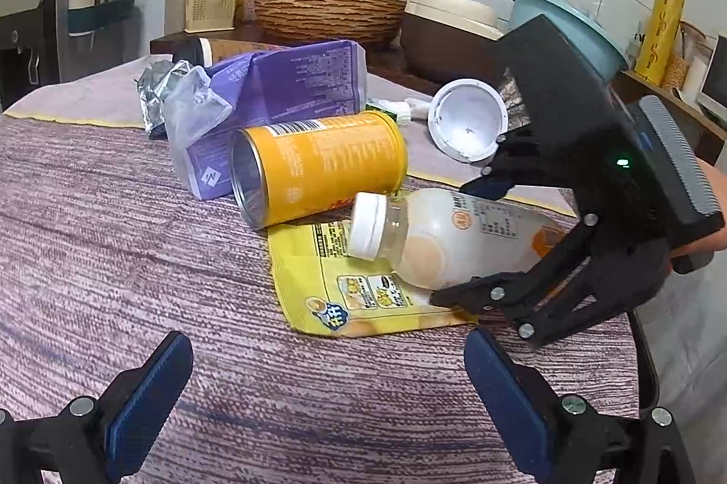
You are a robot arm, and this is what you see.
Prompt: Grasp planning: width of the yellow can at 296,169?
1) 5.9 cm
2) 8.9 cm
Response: 1

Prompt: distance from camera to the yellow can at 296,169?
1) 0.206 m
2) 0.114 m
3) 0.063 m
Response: 1

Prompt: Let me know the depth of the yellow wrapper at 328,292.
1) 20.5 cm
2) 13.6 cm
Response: 1

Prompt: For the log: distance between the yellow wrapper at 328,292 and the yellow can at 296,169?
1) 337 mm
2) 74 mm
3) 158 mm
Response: 2

